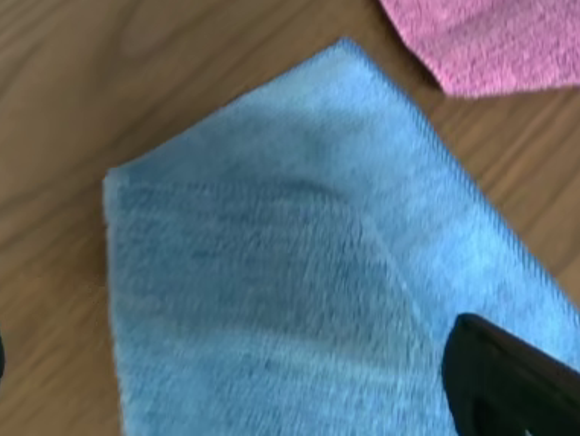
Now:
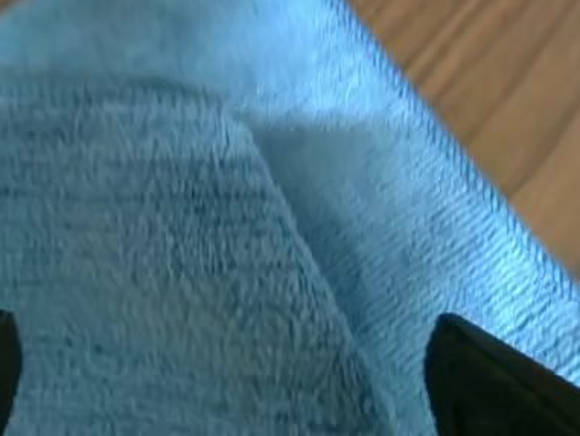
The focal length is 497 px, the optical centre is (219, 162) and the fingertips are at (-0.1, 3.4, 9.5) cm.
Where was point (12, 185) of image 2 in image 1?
[210, 250]
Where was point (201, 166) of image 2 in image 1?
[345, 244]
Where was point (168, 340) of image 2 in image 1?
[321, 358]
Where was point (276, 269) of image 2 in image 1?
[396, 315]
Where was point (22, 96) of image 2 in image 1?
[219, 192]
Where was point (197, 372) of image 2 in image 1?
[341, 381]
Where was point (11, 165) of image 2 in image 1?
[210, 237]
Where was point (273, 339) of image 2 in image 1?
[395, 360]
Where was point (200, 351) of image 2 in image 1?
[344, 366]
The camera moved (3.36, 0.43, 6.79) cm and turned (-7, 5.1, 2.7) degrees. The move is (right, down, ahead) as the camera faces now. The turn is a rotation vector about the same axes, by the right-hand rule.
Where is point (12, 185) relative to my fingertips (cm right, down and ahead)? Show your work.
Match in image 1: (210, 250)
Lens distortion: small
With the camera's turn undone = (210, 250) rotated by (7, -5.1, -2.7) degrees = (169, 190)
Shift in x = 169 − 12 = 157 px
Pixels from centre = 169 − 219 = -50 px
Depth = (focal length × move right − pixels from centre × move ahead) ÷ shift = (497 × 3.36 − (-50) × 6.79) ÷ 157 = (1669.92 − (-339.5)) ÷ 157 = 2009.42 ÷ 157 = 12.8 cm
Right of the camera = (x − centre x) × depth ÷ focal length = (12 − 219) × 12.8 ÷ 497 = -5.3 cm
Down from the camera = (y − centre y) × depth ÷ focal length = (185 − 162) × 12.8 ÷ 497 = 0.6 cm
From the fingertips = (right, down, depth) − fingertips = (-5.3, 0.6, 12.8) − (-0.1, 3.4, 9.5) = (-5.2, -2.8, 3.3) cm
Between the fingers? no
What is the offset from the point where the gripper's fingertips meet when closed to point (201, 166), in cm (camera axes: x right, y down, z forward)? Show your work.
Match in image 1: (345, 244)
Lens distortion: small
With the camera's turn undone = (345, 244) rotated by (7, -5.1, -2.7) degrees = (300, 177)
Shift in x = 300 − 201 = 99 px
Pixels from centre = 300 − 219 = 81 px
Depth = (focal length × move right − pixels from centre × move ahead) ÷ shift = (497 × 3.36 − 81 × 6.79) ÷ 99 = (1669.92 − 549.99) ÷ 99 = 1119.93 ÷ 99 = 11.3 cm
Right of the camera = (x − centre x) × depth ÷ focal length = (201 − 219) × 11.3 ÷ 497 = -0.4 cm
Down from the camera = (y − centre y) × depth ÷ focal length = (166 − 162) × 11.3 ÷ 497 = 0.1 cm
From the fingertips = (right, down, depth) − fingertips = (-0.4, 0.1, 11.3) − (-0.1, 3.4, 9.5) = (-0.3, -3.3, 1.8) cm
Between the fingers? no
